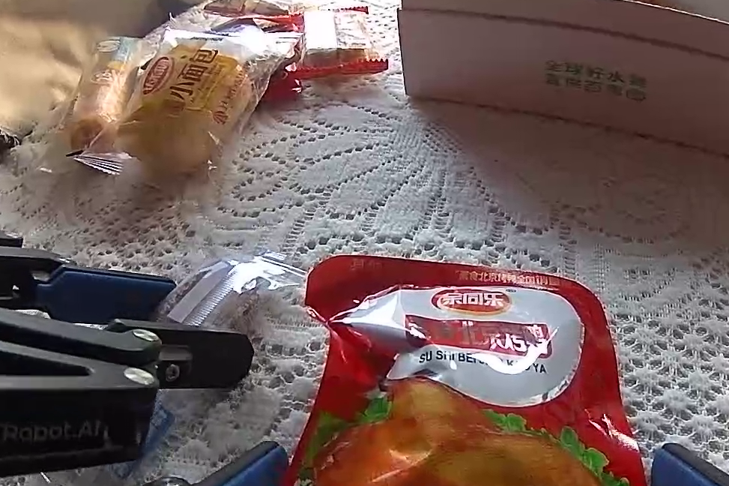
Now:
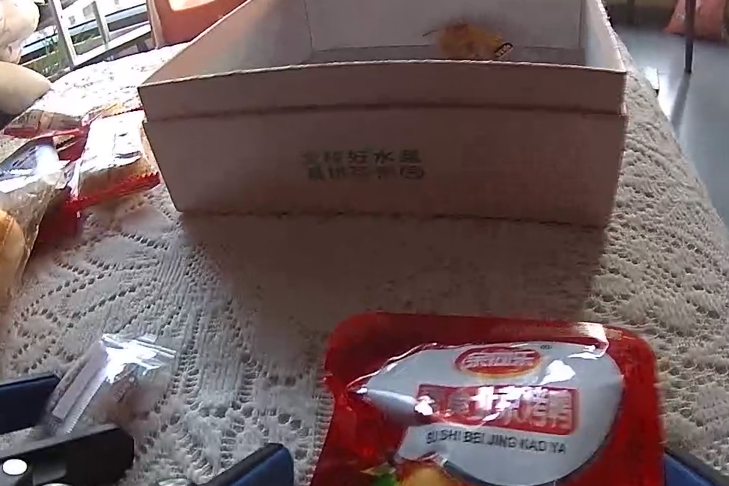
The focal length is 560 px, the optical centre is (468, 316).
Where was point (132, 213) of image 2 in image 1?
[355, 90]
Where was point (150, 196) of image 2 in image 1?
[373, 80]
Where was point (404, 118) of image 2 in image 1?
[640, 50]
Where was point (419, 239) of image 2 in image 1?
[633, 149]
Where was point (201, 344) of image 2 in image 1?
[449, 194]
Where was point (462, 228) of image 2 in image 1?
[666, 148]
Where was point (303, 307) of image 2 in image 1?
[542, 181]
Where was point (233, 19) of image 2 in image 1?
out of view
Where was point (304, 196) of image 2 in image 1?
[536, 99]
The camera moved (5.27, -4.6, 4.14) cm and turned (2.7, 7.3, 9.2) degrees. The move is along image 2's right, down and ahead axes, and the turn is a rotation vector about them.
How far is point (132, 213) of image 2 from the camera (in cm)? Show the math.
Match in image 1: (355, 90)
Lens distortion: too large to triangulate
Depth ≈ 24.4 cm
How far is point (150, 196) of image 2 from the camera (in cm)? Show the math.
Match in image 1: (373, 80)
Lens distortion: too large to triangulate
Depth ≈ 25.4 cm
